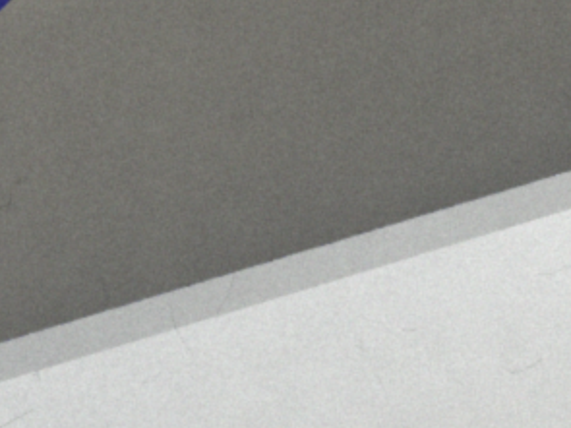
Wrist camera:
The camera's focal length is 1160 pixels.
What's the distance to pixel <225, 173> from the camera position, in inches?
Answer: 11.3 inches.
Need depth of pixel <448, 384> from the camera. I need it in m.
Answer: 0.287 meters.
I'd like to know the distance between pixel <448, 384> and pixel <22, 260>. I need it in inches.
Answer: 4.2 inches.
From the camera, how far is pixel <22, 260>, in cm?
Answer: 28.0 centimeters.
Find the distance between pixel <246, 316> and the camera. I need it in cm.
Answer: 28.2 centimeters.
